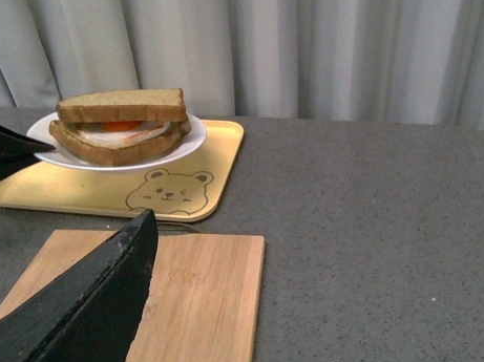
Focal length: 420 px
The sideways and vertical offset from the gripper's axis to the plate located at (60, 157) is 254 millimeters to the left and 185 millimeters down.
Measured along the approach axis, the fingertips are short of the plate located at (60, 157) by 297 millimeters.
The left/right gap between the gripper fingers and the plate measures 254 millimeters to the left.
